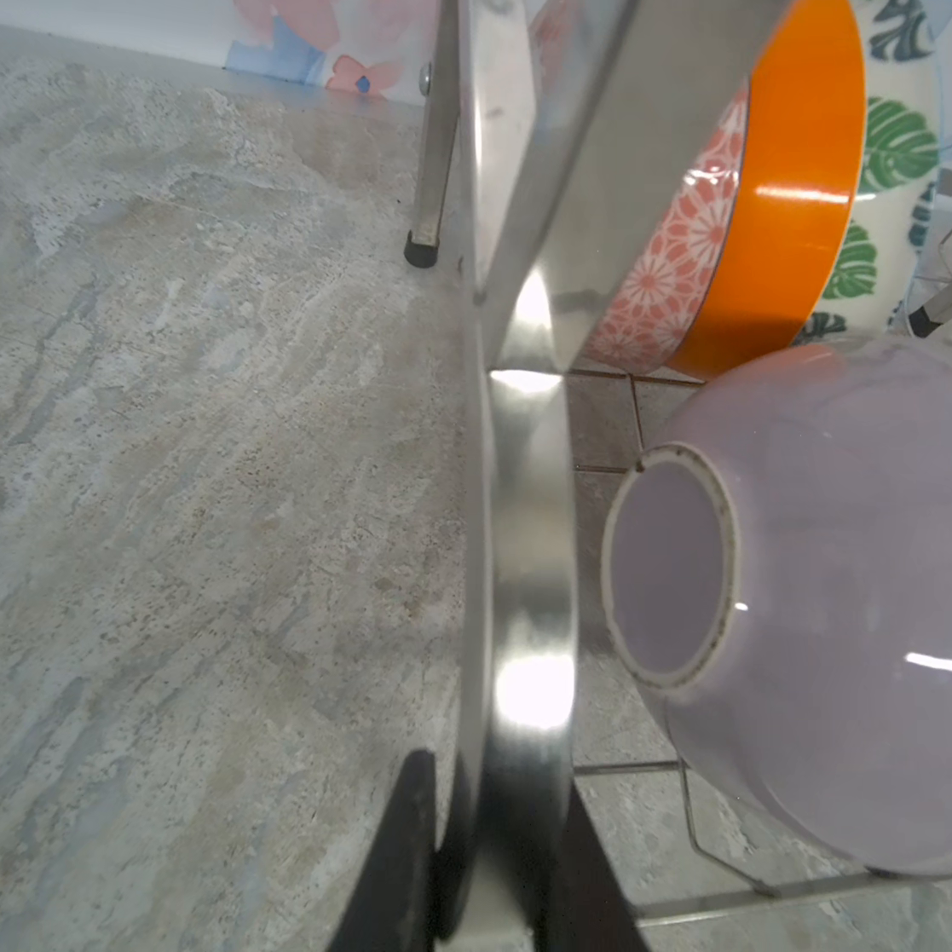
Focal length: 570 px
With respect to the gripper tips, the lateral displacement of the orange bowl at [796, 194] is seventy-six millimetres right.
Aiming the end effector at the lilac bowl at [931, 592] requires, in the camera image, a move up.
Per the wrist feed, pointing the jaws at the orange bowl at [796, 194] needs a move up.
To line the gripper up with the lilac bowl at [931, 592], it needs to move seventy-one millimetres right.
